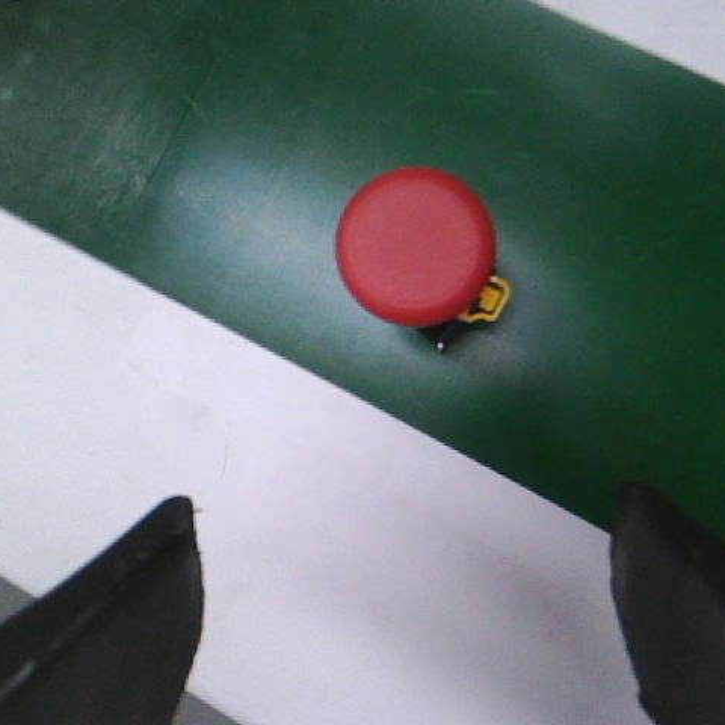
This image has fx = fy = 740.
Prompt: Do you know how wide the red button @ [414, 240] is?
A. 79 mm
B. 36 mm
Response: B

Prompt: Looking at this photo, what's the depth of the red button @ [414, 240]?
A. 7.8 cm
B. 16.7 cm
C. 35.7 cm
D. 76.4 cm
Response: B

